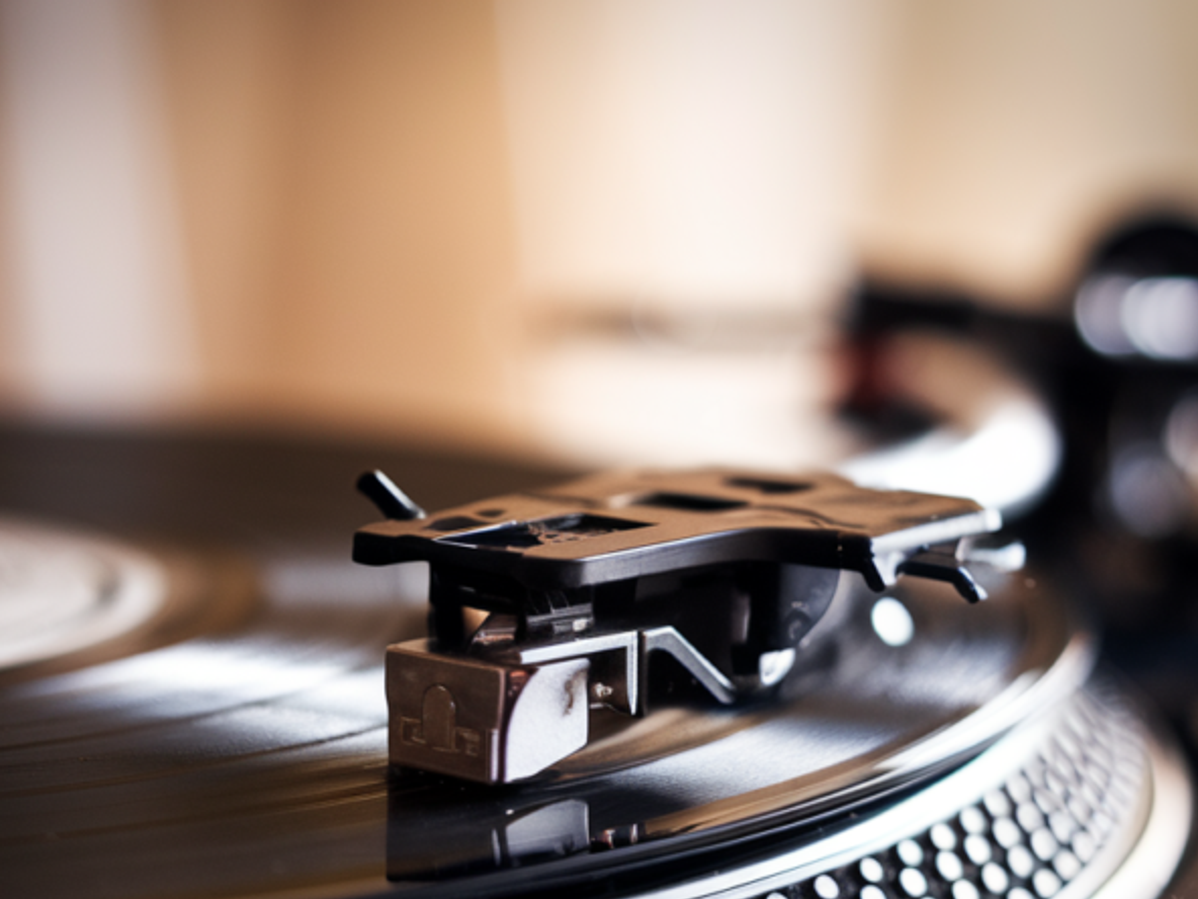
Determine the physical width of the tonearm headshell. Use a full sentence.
For the tonearm headshell, the width is 0.017 m.
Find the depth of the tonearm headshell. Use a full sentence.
The z-distance from the camera to the tonearm headshell is 0.202 m.
